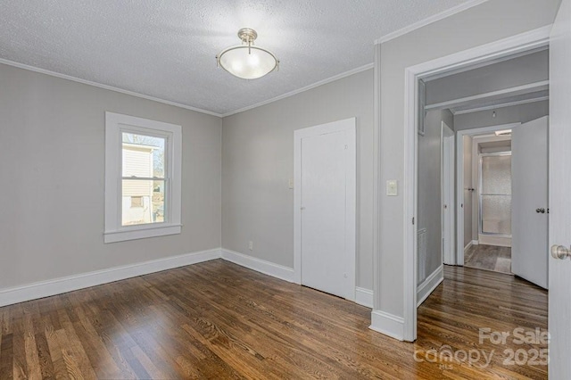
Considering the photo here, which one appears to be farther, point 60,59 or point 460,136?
point 460,136

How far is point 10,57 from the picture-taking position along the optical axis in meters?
2.80

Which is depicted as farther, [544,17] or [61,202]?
[61,202]

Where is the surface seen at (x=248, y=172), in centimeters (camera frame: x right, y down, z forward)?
(-59, -28, 441)

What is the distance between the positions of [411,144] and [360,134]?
84cm

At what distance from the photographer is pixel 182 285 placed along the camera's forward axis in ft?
11.4

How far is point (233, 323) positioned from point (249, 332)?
226 mm

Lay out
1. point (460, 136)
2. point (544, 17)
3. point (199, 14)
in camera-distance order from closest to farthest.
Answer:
point (544, 17) < point (199, 14) < point (460, 136)

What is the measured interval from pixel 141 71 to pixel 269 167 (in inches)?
77.7

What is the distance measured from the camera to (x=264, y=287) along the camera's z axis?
346cm

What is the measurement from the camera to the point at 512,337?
2289 millimetres

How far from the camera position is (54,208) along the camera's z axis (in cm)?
319

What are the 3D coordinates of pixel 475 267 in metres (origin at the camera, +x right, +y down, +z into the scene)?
(3.03, 1.23, 4.38)

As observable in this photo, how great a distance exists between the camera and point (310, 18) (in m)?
2.13

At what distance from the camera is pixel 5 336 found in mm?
2273

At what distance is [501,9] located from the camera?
184 cm

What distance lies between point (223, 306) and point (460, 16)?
10.7ft

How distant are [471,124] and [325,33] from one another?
3.42 metres

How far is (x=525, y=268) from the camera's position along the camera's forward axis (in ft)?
12.2

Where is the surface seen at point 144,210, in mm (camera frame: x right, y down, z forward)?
(-2065, 295, 4039)

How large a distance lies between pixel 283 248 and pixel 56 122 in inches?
124

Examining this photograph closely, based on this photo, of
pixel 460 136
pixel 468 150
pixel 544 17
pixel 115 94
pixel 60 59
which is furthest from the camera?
pixel 468 150

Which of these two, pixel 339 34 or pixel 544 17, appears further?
pixel 339 34
